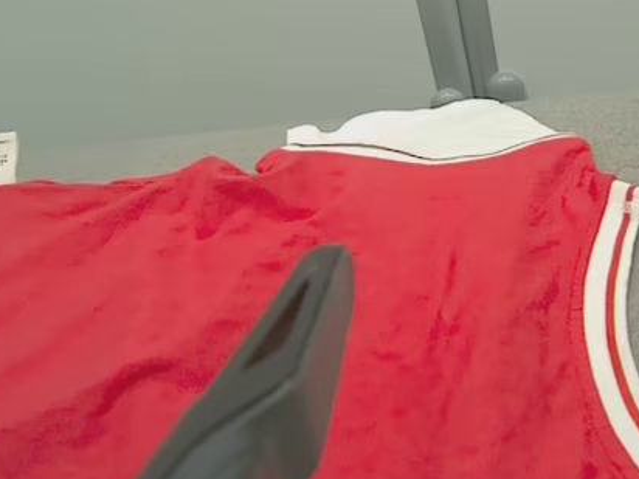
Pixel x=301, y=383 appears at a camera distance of 85 millimetres.
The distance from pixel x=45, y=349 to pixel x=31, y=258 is 74 millimetres.
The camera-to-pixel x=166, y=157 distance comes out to 493 millimetres.
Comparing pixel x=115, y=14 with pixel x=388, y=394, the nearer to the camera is pixel x=388, y=394.
